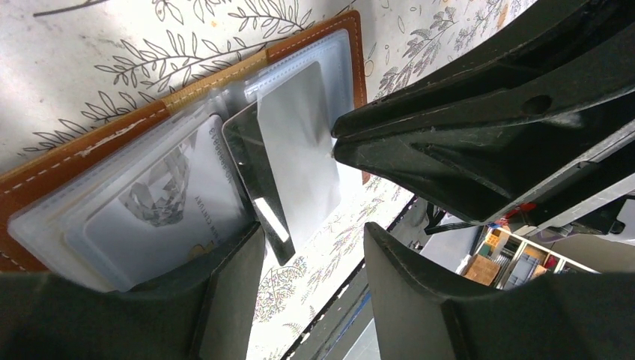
Q: If you push the printed card at (165, 202) sideways from its left side, as seen from the camera, does it move away from the gripper or toward the gripper?
A: Toward the gripper
Q: On a centred gripper, which side is a bumper pad against the printed card at (165, 202) least needed, left or right?
A: Right
